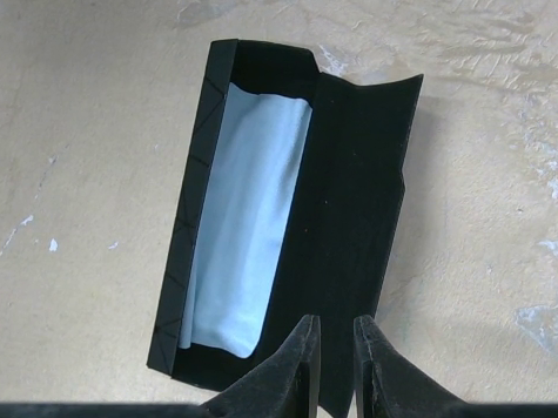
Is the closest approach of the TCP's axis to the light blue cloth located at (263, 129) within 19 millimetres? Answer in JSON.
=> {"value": false}
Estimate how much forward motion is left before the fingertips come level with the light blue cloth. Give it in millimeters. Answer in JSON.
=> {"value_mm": 124}
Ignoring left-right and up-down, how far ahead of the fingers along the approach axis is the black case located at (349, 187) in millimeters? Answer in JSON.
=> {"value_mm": 94}
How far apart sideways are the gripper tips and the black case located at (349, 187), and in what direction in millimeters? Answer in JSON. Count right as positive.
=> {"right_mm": 6}
